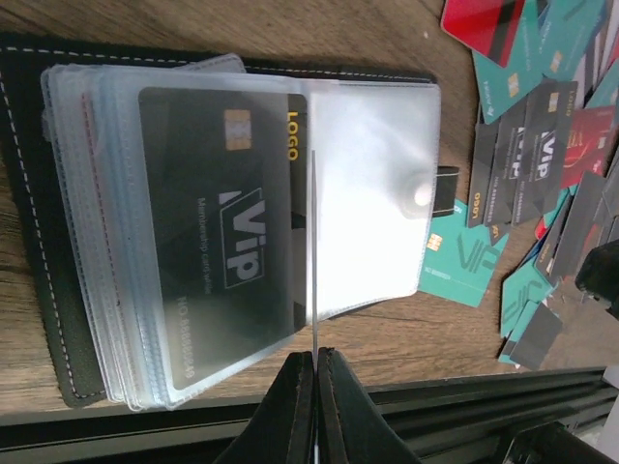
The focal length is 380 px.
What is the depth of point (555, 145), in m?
0.24
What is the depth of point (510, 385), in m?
0.34
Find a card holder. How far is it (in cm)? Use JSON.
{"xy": [26, 55], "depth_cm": 8.8}
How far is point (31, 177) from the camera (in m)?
0.10
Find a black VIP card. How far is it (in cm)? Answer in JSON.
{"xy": [216, 144], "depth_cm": 10.3}
